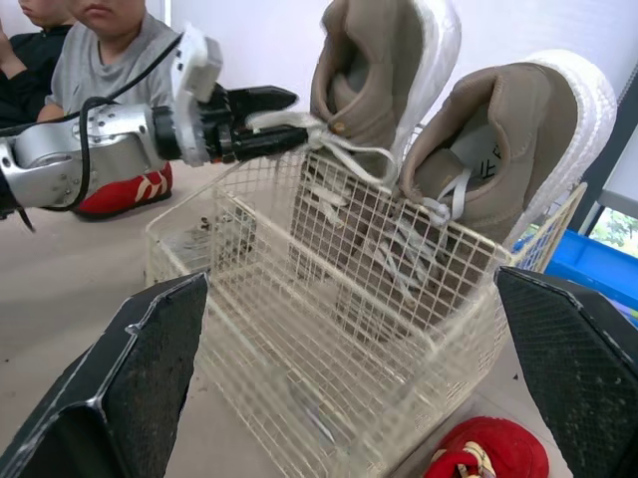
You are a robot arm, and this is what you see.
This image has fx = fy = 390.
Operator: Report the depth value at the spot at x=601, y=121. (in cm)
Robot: The camera sees the spot at x=601, y=121 at a depth of 22.2 centimeters.
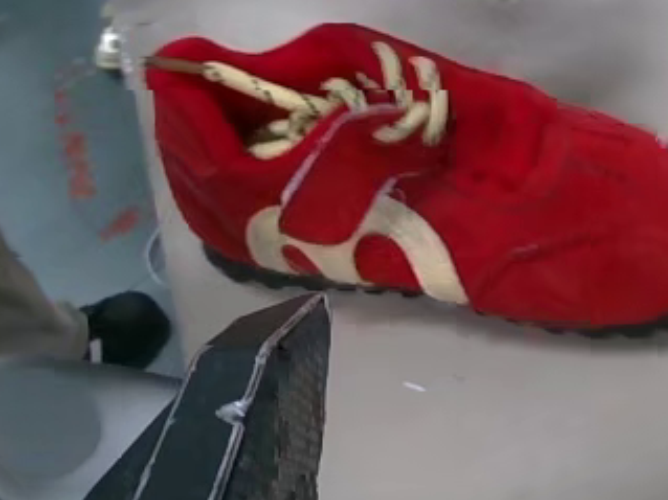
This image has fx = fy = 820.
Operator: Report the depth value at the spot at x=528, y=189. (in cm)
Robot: The camera sees the spot at x=528, y=189 at a depth of 20.8 centimeters.
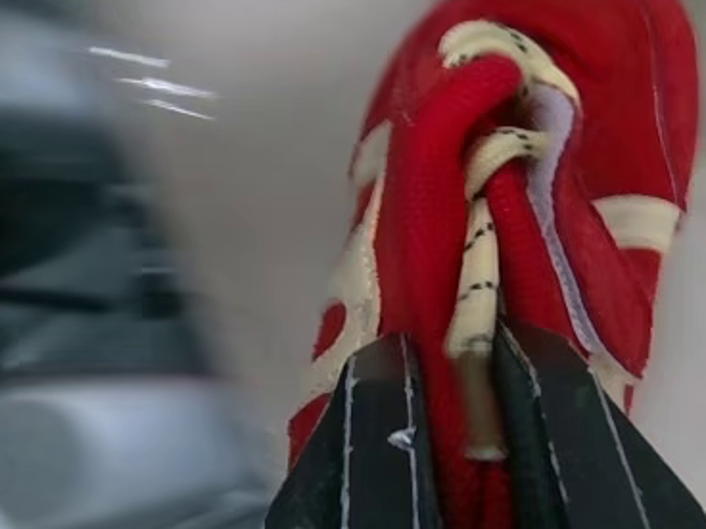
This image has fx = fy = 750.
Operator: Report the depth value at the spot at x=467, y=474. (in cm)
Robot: The camera sees the spot at x=467, y=474 at a depth of 7.3 centimeters.
